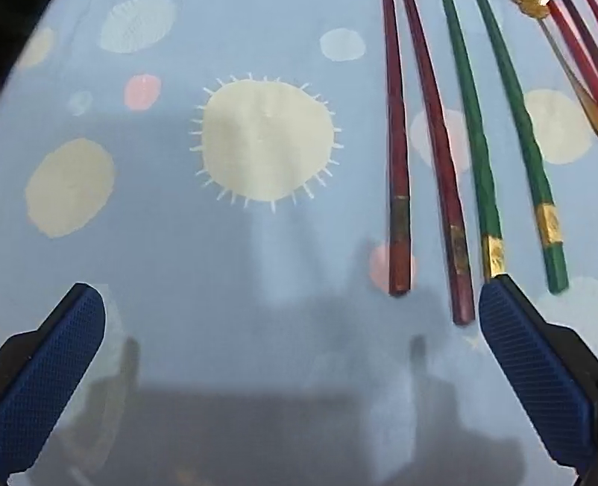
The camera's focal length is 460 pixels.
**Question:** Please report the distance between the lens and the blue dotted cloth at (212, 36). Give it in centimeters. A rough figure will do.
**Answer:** 22 centimetres

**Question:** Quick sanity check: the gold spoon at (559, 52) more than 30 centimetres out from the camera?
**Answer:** no

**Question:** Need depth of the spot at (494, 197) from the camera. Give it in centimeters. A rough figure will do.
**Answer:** 19 centimetres

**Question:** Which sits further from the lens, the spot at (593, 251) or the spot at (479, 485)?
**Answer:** the spot at (593, 251)

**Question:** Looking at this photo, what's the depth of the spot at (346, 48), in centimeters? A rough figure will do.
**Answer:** 22 centimetres

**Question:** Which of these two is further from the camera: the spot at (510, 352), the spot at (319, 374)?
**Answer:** the spot at (319, 374)

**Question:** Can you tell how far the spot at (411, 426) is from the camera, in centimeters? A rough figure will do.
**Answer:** 16 centimetres

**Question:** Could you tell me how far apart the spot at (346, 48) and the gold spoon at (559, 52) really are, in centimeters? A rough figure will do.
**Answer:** 13 centimetres

